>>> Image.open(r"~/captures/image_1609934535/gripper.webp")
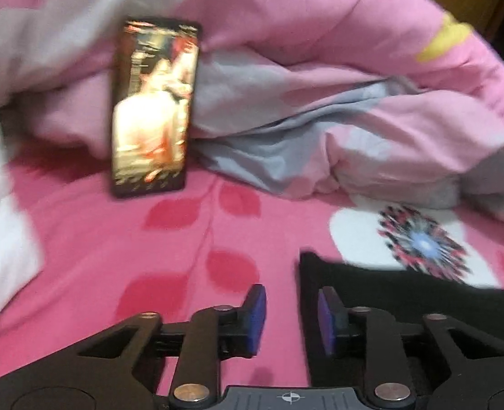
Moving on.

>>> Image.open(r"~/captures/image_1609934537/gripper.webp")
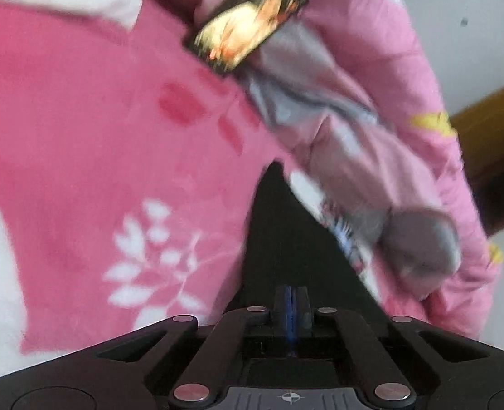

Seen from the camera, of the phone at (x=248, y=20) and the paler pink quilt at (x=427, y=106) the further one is the paler pink quilt.
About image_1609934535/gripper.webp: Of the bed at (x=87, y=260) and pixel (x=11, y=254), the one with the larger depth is the bed at (x=87, y=260).
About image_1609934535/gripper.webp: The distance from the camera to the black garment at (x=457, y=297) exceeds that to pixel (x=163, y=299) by 7 cm.
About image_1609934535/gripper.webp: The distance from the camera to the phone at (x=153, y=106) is 27 cm.
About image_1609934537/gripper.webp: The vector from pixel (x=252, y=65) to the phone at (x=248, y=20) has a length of 7 cm.
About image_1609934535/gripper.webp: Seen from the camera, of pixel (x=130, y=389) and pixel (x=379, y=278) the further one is pixel (x=379, y=278).
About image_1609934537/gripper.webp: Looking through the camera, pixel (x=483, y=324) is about 73 cm away.
